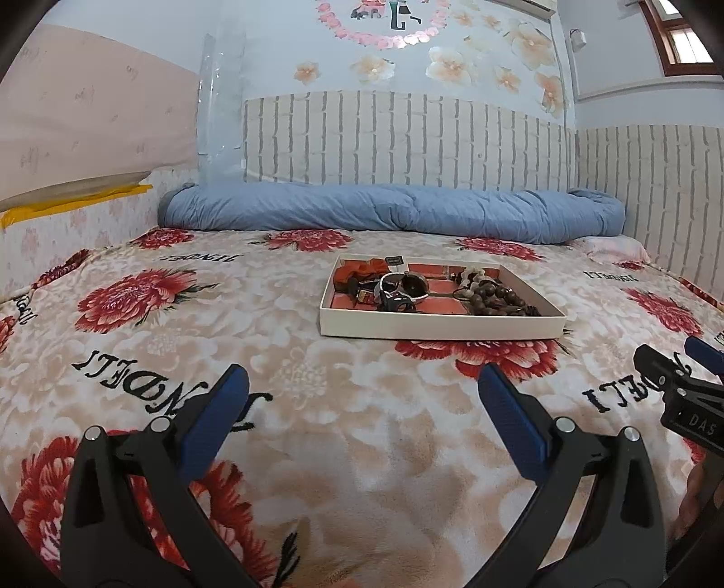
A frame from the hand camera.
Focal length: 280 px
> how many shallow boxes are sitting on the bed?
just one
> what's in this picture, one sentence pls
A gripper's view of a bed with a red-flowered cream blanket, a shallow white box of small accessories on it, and a rolled blue quilt along the back.
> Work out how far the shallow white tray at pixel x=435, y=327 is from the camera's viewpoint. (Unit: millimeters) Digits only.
310
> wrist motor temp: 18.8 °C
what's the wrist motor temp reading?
18.8 °C
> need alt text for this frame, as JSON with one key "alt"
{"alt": "Wide-angle gripper view of a shallow box of small accessories on a floral bed, with a rolled blue quilt behind it"}
